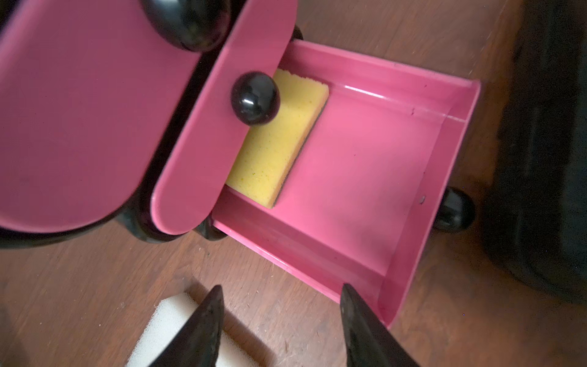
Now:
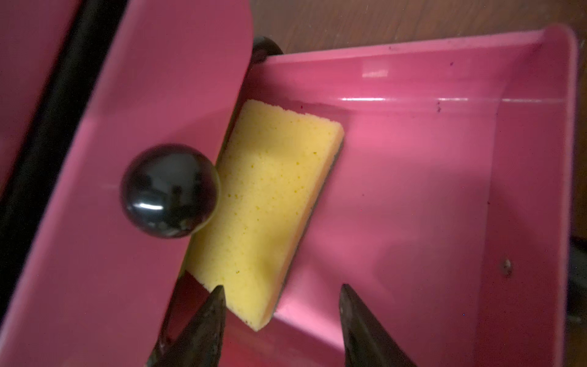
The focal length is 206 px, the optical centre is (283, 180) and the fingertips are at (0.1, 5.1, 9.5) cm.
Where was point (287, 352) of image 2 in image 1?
[276, 234]
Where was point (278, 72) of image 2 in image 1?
[300, 51]
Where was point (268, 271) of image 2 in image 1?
[275, 173]
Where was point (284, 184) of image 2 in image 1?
[289, 120]
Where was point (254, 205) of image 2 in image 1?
[267, 132]
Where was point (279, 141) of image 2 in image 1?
[287, 92]
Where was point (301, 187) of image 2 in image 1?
[300, 122]
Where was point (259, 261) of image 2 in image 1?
[269, 167]
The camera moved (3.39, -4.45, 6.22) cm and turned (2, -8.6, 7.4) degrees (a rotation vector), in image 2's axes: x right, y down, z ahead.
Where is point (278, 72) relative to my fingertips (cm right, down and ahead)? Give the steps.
Match in image 1: (300, 51)
Lens distortion: small
Without the rotation = (300, 51) rotated by (-2, 8.6, -7.4) degrees = (315, 56)
Disparity in x = 315 − 278 = 37 px
Pixels from centre = 315 − 283 = 32 px
Depth = (focal length × move right − pixels from centre × move ahead) ÷ disparity = (206 × 3.39 − 32 × 6.22) ÷ 37 = (698.34 − 199.04) ÷ 37 = 499.3 ÷ 37 = 13.5 cm
Right of the camera ≈ -0.3 cm
Down from the camera ≈ -6.5 cm
From the fingertips = (right, down, depth) − fingertips = (-0.3, -6.5, 13.5) − (0.1, 5.1, 9.5) = (-0.4, -11.6, 4.0) cm
Between the fingers? no
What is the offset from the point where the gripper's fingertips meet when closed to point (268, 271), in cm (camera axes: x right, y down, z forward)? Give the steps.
Match in image 1: (275, 173)
Lens distortion: small, but non-square pixels can throw off triangulation
Depth ≈ 11.6 cm
Right of the camera ≈ -0.8 cm
Down from the camera ≈ 4.8 cm
From the fingertips = (right, down, depth) − fingertips = (-0.8, 4.8, 11.6) − (0.1, 5.1, 9.5) = (-0.9, -0.3, 2.1) cm
Between the fingers? no
